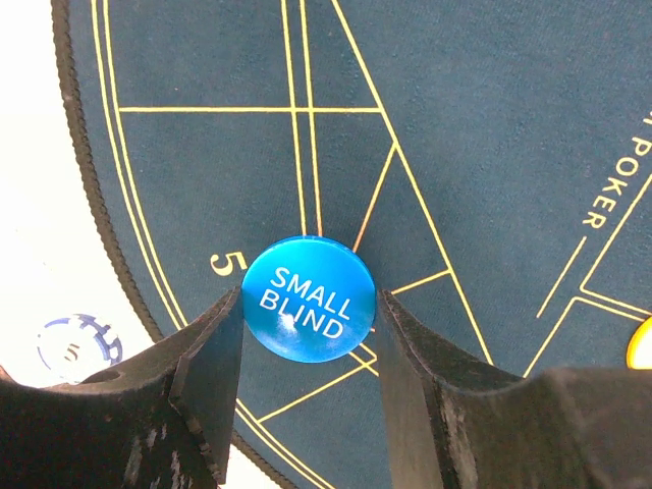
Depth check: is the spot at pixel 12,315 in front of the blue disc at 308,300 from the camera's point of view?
no
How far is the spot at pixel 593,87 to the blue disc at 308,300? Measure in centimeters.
13.2 cm
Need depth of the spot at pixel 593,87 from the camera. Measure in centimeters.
14.7 cm
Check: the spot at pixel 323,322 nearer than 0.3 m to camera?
yes
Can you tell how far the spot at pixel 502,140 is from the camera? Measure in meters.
0.156 m
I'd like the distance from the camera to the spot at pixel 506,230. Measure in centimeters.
16.8 cm
